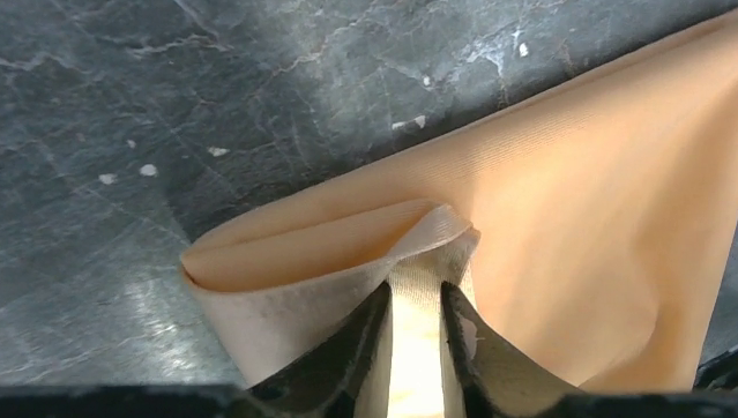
distance camera the surface at column 120, row 284
In inches, please. A rough figure will do.
5

Could you estimate how far the surface at column 344, row 29 is from the camera, in inches? A rough figure will do.
4

Now determine: the surface at column 4, row 21 or the surface at column 569, row 224, which is farther from the camera?
surface at column 569, row 224

Estimate the true distance between the surface at column 434, row 58 and the surface at column 684, row 289. In inches, please. A rough figure will do.
7

Any idea how far the surface at column 569, row 224 is from the surface at column 4, row 21, in inches? A rough figure will do.
6

Which object, the surface at column 684, row 289 or the surface at column 434, row 58, has more distance to the camera?
surface at column 684, row 289

